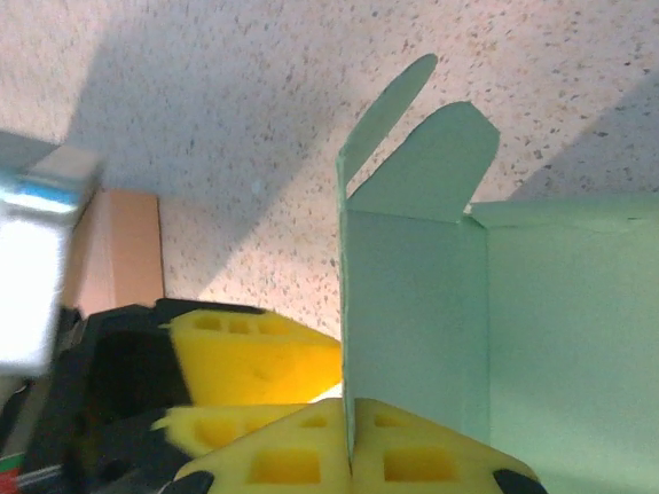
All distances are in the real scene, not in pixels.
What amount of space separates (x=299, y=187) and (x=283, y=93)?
60 mm

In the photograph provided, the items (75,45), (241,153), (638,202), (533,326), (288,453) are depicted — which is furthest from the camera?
(75,45)

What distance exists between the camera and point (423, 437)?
71 mm

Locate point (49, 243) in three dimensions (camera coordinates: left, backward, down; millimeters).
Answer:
(53, -86, -1)

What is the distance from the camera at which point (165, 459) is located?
0.101 meters

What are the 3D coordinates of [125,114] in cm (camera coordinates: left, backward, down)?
(15.5, -34.7, -10.1)

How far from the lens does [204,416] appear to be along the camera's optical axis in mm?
113

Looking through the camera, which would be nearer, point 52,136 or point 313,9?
point 313,9

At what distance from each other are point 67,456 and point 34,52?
16.53 inches

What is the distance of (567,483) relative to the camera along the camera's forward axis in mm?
209

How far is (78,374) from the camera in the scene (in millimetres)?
125

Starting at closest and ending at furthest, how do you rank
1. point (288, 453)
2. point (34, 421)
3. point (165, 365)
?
point (288, 453), point (34, 421), point (165, 365)

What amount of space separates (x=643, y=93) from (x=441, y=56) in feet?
0.317

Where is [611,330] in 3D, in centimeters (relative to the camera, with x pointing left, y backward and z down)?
(-12.9, -19.9, 3.8)

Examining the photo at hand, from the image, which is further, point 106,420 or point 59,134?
point 59,134

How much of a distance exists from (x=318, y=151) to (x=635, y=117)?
162 mm

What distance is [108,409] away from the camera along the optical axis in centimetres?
13.1

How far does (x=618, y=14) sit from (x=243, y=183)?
220 millimetres

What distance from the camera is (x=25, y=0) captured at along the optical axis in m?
0.406

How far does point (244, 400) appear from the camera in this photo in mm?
160

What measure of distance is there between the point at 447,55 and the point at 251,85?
12.7cm

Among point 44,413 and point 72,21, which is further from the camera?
point 72,21

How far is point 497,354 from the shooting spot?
0.726 ft
